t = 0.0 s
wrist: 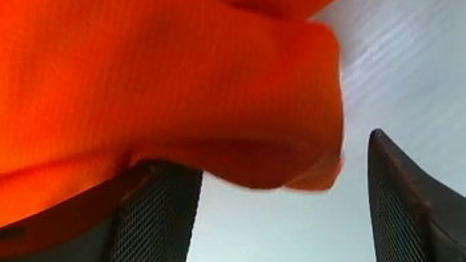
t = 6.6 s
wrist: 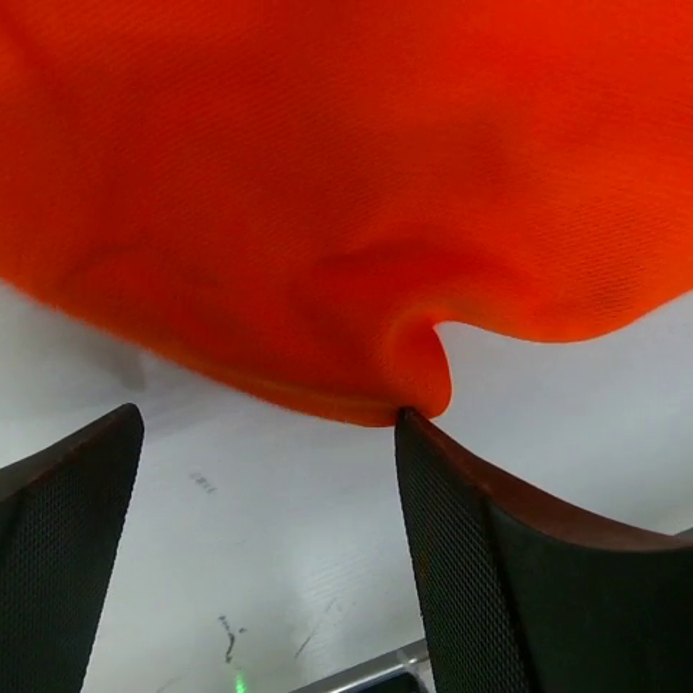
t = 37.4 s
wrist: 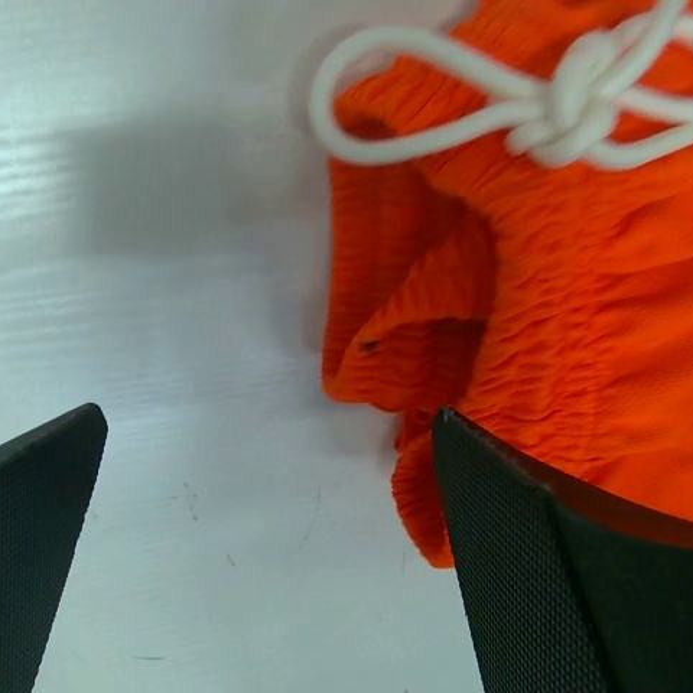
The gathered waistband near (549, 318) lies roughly 8.7 cm from the fingertips.
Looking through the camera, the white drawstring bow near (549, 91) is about 13.7 cm away.
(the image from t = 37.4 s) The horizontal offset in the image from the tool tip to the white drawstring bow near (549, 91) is 6.9 cm to the right.
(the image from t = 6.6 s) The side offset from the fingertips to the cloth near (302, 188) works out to 0.9 cm to the right.
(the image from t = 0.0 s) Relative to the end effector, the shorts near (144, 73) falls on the left.
